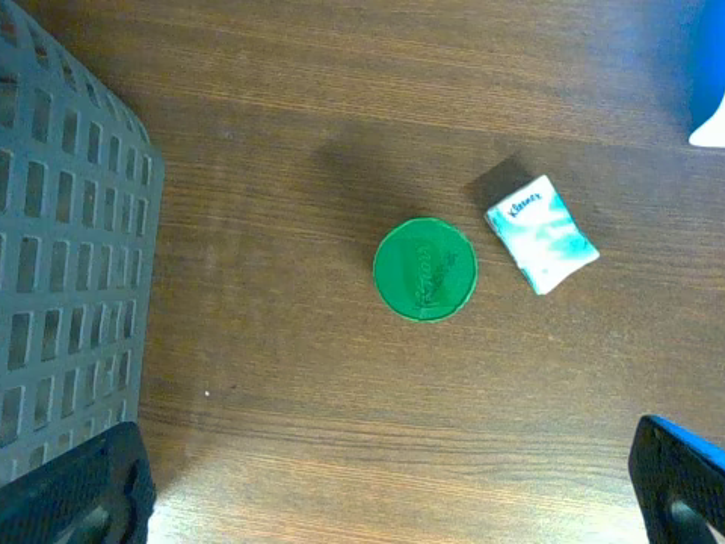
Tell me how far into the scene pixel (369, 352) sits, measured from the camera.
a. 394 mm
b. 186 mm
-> a
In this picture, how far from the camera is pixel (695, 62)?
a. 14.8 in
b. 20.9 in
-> a
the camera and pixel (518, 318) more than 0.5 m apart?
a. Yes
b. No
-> b
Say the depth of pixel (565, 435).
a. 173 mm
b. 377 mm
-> b
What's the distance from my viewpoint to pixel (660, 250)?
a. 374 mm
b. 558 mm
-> a
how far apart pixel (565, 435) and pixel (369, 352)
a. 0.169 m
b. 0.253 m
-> a
